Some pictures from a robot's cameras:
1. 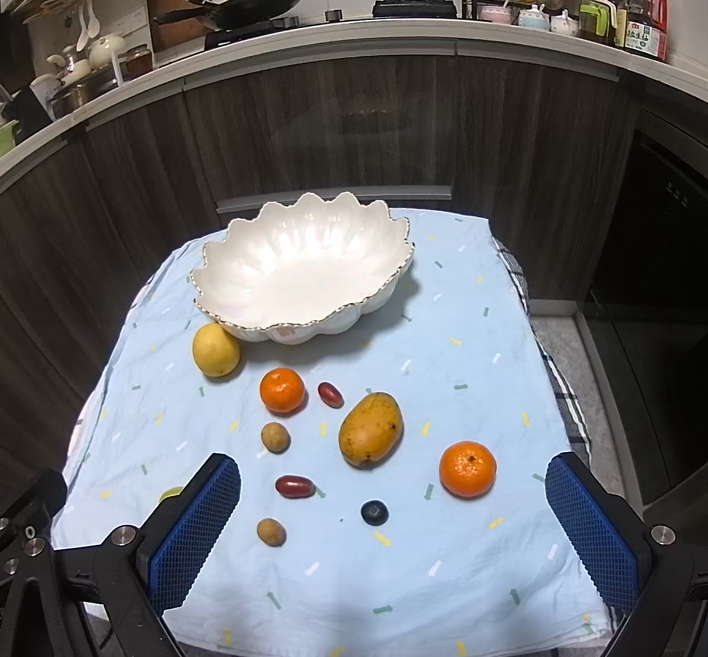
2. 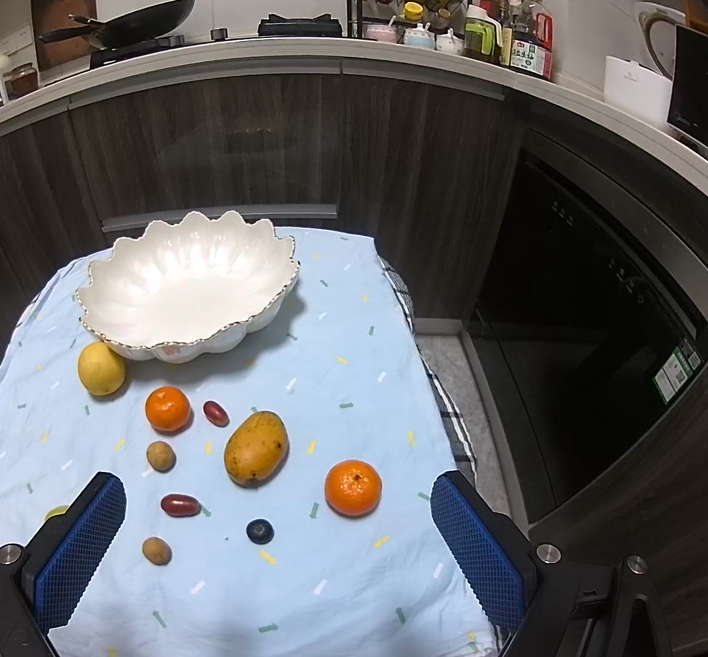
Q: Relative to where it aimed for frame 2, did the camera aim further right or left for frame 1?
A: left
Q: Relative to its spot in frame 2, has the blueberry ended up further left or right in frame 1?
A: right
